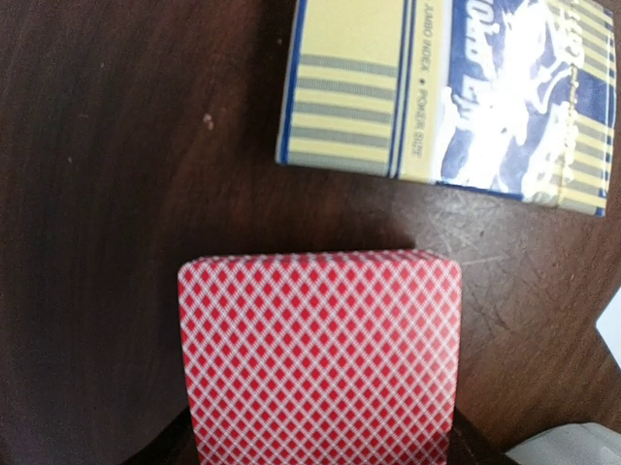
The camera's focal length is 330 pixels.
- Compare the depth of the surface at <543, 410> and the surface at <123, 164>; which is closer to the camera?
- the surface at <123, 164>
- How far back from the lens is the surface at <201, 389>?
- 6.5 centimetres
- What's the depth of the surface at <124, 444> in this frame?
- 10.9 centimetres
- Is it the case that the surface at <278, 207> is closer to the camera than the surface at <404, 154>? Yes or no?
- no
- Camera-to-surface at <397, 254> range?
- 7.3 centimetres
